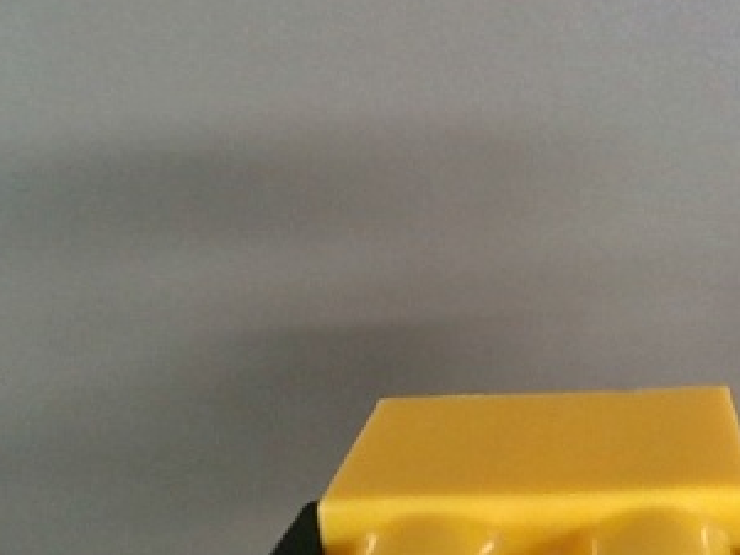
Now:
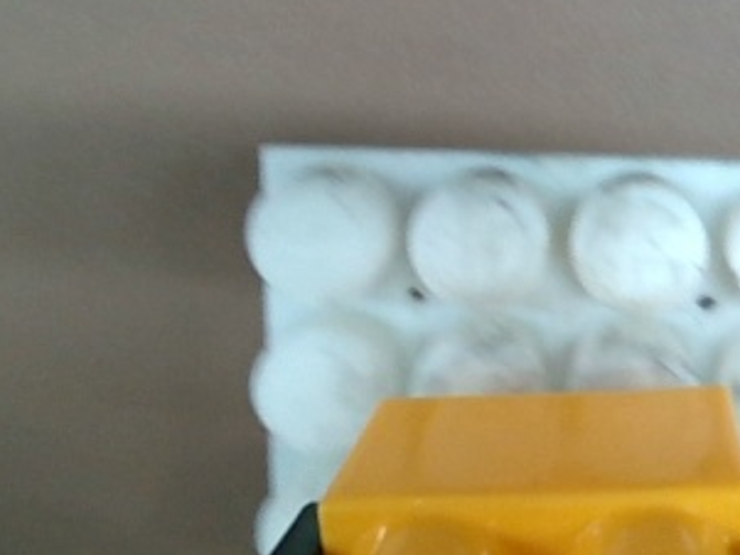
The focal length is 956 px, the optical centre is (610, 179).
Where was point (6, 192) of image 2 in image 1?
hidden
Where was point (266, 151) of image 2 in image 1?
out of view
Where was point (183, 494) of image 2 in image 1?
out of view
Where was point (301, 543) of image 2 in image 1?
on the gripper
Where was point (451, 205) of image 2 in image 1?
out of view
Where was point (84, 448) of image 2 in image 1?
out of view
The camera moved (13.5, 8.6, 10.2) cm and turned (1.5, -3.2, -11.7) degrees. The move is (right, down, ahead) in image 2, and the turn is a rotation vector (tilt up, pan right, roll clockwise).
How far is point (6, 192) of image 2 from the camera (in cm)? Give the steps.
In image 1: hidden, so can't triangulate
Depth by eye ≈ 20.1 cm
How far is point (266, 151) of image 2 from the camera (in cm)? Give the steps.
In image 1: out of view, so can't triangulate
Depth by eye ≈ 19.8 cm
